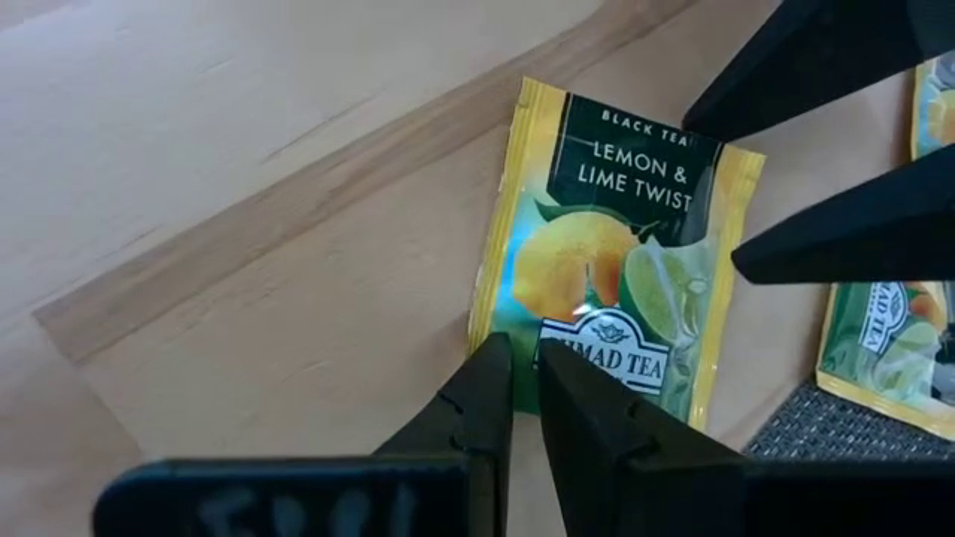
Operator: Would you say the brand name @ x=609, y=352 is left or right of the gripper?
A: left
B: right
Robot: B
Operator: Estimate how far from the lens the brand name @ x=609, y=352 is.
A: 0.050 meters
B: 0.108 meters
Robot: B
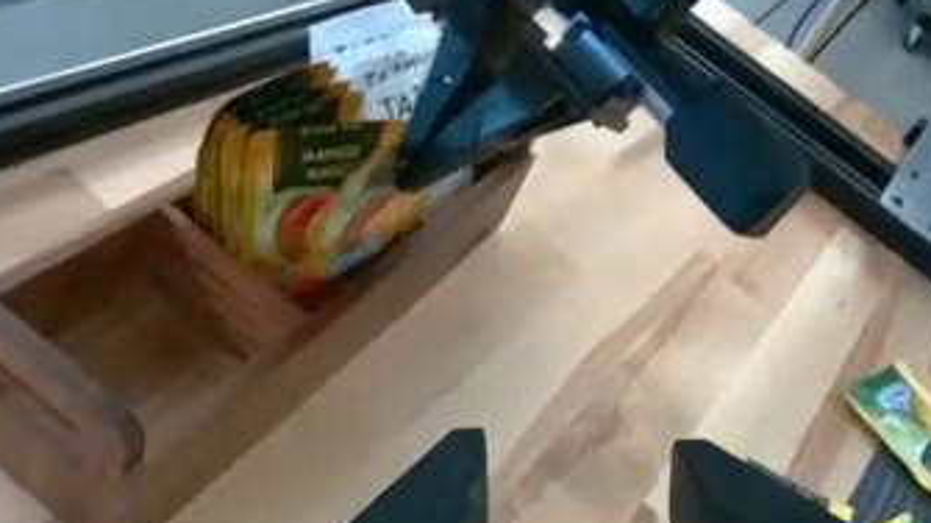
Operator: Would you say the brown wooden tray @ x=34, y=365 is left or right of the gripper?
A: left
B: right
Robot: A
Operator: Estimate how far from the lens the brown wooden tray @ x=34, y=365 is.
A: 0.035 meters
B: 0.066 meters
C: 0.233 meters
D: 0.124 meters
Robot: C
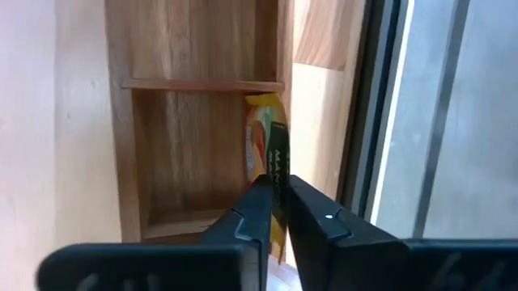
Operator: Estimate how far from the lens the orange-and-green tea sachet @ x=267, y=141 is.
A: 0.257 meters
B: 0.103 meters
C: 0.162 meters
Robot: B
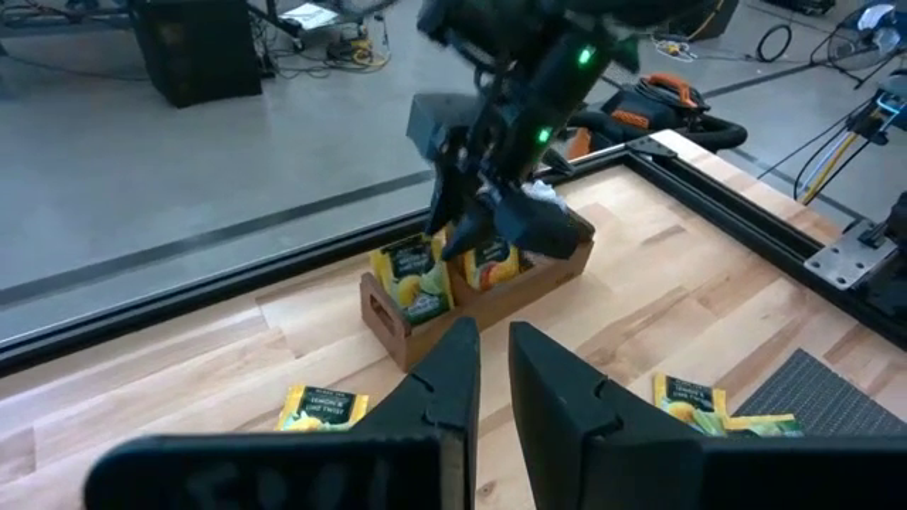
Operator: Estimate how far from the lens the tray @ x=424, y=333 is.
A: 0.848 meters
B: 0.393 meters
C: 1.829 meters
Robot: B
